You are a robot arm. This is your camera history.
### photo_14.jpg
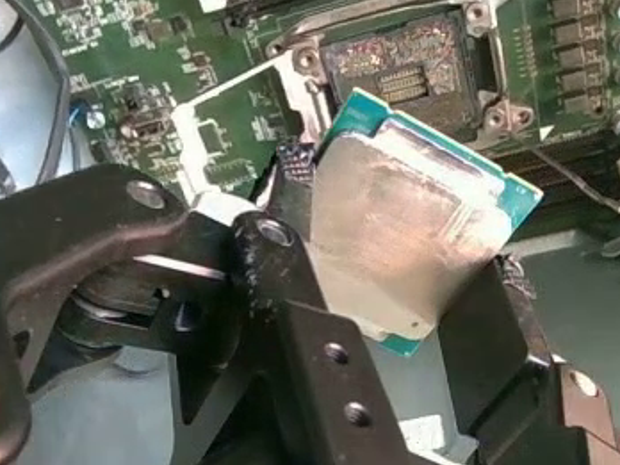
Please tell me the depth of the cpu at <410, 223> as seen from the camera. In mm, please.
Roughly 144 mm.
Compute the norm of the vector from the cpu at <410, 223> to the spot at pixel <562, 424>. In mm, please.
Approximately 54 mm.
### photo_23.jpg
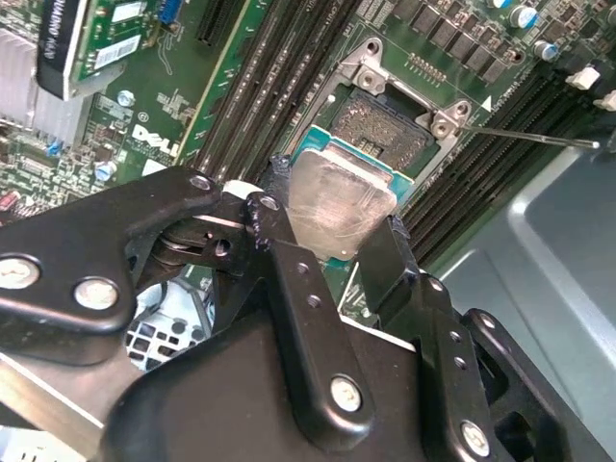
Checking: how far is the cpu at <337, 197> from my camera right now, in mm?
The cpu at <337, 197> sits about 143 mm away.
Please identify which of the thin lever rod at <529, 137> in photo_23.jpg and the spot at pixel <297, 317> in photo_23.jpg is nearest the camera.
It looks like the spot at pixel <297, 317> in photo_23.jpg is nearer.
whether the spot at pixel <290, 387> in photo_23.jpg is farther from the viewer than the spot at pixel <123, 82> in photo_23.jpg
No.
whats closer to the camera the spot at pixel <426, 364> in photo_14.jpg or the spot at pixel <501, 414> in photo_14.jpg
That would be the spot at pixel <501, 414> in photo_14.jpg.
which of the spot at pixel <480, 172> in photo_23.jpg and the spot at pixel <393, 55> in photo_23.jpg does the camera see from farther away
The spot at pixel <480, 172> in photo_23.jpg is further away.
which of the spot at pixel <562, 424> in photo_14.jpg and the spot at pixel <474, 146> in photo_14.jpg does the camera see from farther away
The spot at pixel <474, 146> in photo_14.jpg is farther.
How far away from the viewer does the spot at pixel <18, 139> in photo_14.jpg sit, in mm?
Its depth is about 343 mm.
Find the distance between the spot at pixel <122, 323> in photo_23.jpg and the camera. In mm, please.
59 mm from the camera.
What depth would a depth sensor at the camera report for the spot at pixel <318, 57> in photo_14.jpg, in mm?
That's 292 mm.
